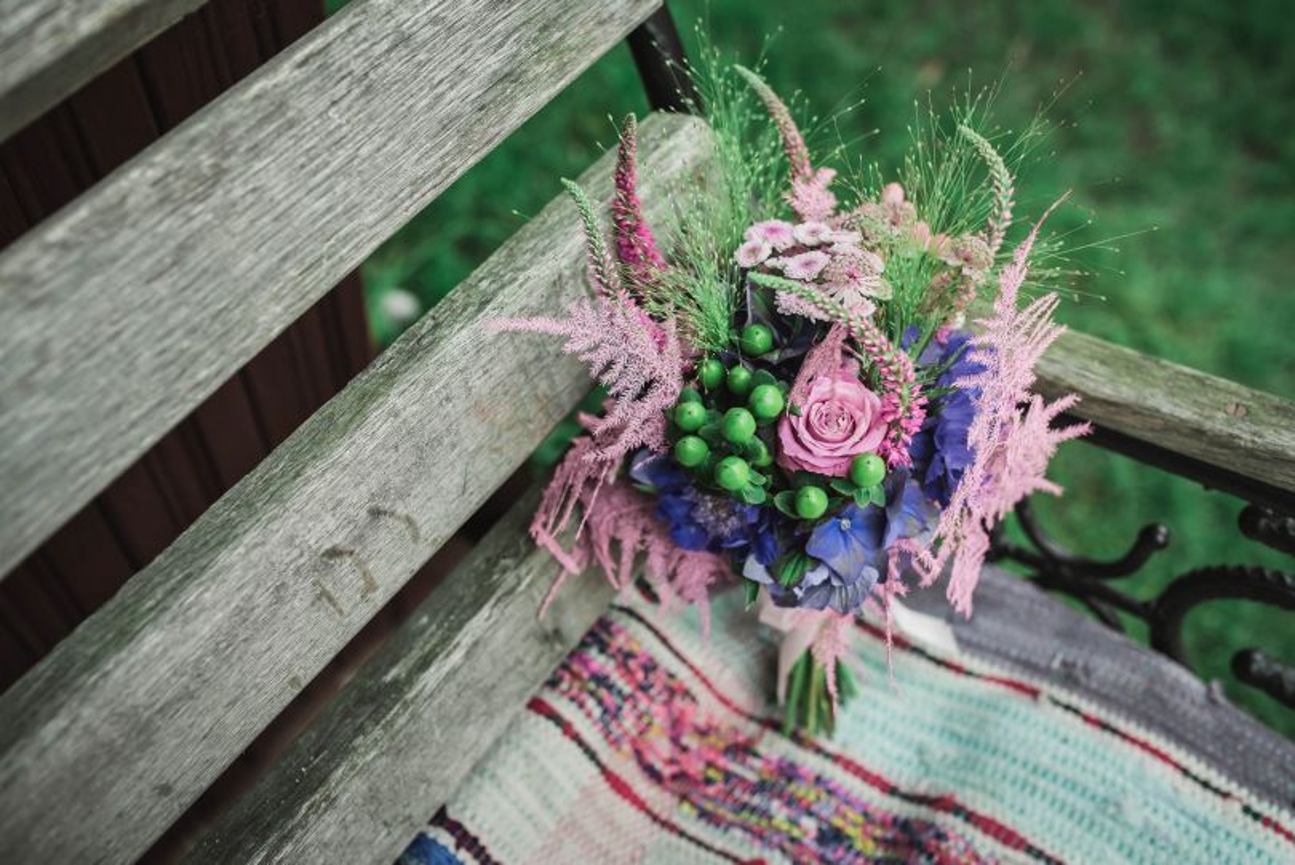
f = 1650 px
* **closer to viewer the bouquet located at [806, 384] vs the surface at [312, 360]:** the bouquet located at [806, 384]
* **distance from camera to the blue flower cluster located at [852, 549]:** 85 cm
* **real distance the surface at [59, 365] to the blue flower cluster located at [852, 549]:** 40 cm
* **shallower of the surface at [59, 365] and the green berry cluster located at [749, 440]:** the surface at [59, 365]
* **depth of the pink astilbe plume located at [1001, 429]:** 88 cm
